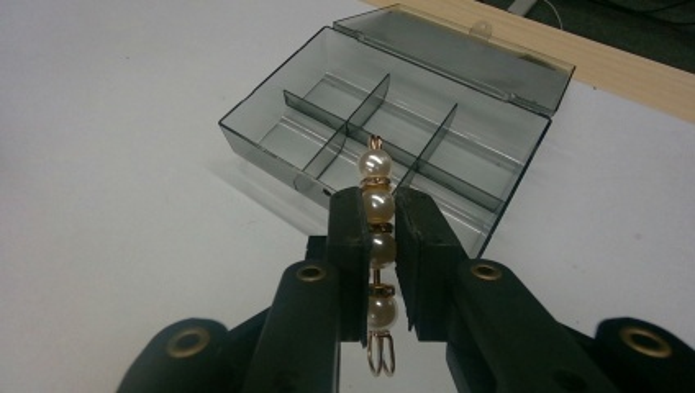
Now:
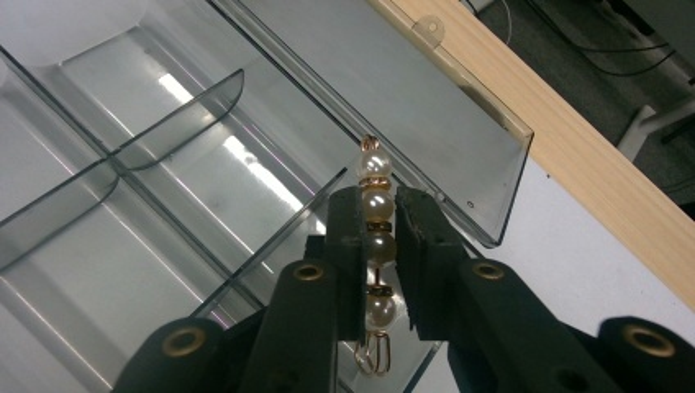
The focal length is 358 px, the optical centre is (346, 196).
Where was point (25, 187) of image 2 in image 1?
[306, 153]
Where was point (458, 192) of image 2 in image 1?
[524, 96]
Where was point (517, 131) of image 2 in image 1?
[562, 69]
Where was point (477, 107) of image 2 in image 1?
[529, 62]
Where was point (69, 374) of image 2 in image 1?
hidden
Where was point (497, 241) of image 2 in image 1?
[555, 111]
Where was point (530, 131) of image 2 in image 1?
[572, 67]
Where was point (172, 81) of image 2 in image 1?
[351, 94]
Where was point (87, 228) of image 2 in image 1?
[338, 164]
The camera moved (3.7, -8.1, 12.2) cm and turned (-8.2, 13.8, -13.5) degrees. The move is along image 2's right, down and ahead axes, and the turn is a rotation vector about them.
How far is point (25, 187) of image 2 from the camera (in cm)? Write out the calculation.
In image 1: (306, 153)
Lens distortion: small
Corrected for the turn = (306, 153) rotated by (8.2, -13.8, 13.5) degrees = (231, 76)
Parallax in x = 231 - 25 = 206 px
Pixels from centre = 231 - 346 = -115 px
Depth = (focal length * move right - pixels from centre * move ahead) / parallax = (358 * 3.7 - (-115) * 12.2) / 206 = (1324.6 - (-1403)) / 206 = 2727.6 / 206 = 13.2 cm
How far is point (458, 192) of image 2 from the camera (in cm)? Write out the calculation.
In image 1: (524, 96)
Lens distortion: small
Corrected for the turn = (524, 96) rotated by (8.2, -13.8, 13.5) degrees = (454, 84)
Parallax in y = 84 - 192 = -108 px
Pixels from centre = 84 - 196 = -112 px
Depth = (focal length * move down - pixels from centre * move ahead) / parallax = (358 * (-8.1) - (-112) * 12.2) / (-108) = (-2899.8 - (-1366.4)) / (-108) = -1533.4 / (-108) = 14.2 cm
